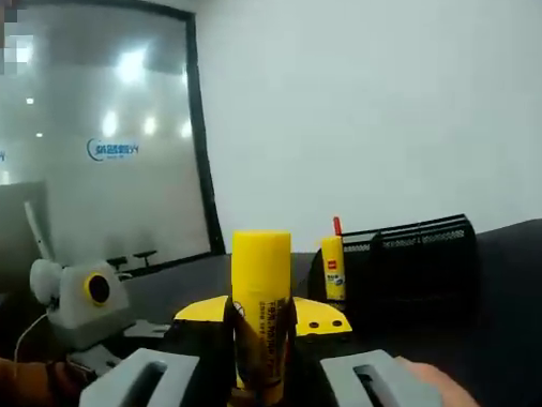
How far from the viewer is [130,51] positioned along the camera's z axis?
31.40 inches

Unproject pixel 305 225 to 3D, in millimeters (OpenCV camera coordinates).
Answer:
(112, 71, 721)

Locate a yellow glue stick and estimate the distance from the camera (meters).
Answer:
[261, 306], 0.099 meters

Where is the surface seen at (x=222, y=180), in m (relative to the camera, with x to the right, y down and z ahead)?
(-0.216, -0.102, 0.988)

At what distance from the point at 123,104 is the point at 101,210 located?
1.575ft

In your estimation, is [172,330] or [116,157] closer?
[172,330]

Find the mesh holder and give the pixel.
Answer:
(423, 259)

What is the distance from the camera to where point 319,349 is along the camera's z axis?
65 millimetres

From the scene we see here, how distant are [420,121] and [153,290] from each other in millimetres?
813

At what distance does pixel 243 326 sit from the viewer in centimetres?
10.1

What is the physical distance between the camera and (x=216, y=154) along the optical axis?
39.16 inches

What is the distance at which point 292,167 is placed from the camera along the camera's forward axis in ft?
2.39

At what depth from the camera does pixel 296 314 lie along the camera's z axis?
0.09m

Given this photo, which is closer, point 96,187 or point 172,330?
point 172,330

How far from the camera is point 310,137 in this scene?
66.9 centimetres

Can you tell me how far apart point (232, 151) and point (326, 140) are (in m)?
0.43

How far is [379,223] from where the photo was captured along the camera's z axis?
558 mm

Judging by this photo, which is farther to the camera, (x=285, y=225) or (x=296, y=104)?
(x=285, y=225)

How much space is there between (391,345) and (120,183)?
0.96 metres
